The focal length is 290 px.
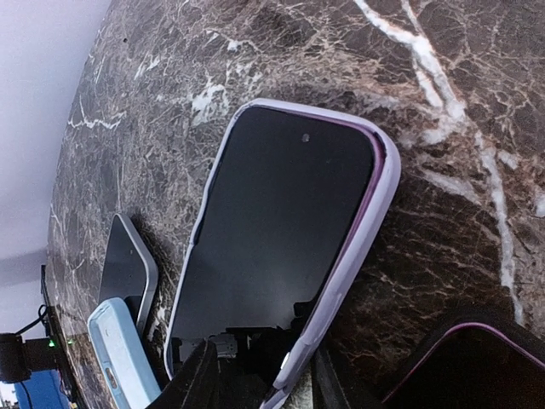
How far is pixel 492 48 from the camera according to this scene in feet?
0.211

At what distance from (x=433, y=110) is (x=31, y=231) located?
0.683 m

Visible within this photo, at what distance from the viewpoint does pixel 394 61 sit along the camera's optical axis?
8.7cm

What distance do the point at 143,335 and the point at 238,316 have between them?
0.123 m

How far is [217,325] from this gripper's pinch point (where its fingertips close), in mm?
25

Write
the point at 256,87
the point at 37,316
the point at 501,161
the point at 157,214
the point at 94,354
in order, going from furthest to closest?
the point at 37,316 > the point at 94,354 > the point at 157,214 > the point at 256,87 > the point at 501,161

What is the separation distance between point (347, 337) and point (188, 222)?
0.099m

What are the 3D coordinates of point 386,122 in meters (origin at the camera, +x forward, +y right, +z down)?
(0.089, 0.040, -0.028)

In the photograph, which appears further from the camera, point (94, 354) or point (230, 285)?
point (94, 354)

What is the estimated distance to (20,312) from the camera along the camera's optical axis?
20.52 inches

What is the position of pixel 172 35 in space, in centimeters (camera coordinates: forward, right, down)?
(18.8, -7.0, -12.9)

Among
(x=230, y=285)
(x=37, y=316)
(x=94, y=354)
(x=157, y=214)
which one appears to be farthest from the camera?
(x=37, y=316)

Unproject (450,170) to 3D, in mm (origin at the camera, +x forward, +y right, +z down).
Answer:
(75, 56, -10)

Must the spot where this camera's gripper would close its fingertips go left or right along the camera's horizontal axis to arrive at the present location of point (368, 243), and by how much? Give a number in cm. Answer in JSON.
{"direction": "right", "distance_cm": 2.7}

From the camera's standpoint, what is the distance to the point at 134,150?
20.4 centimetres

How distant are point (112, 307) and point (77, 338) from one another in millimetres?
243

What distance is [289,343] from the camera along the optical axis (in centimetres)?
8.4

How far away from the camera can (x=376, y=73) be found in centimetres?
9.1

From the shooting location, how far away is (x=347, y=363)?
75 millimetres

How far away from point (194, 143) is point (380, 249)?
0.364ft

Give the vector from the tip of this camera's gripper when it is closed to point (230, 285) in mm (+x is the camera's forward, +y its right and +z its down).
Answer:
(13, -13, -22)

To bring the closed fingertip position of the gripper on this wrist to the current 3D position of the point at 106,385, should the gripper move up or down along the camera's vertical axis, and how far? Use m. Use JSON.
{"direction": "down", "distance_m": 0.145}

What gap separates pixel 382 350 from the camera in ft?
0.274

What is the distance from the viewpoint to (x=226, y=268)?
0.109m

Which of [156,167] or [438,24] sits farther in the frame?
[156,167]

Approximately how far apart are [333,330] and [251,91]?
0.108 metres
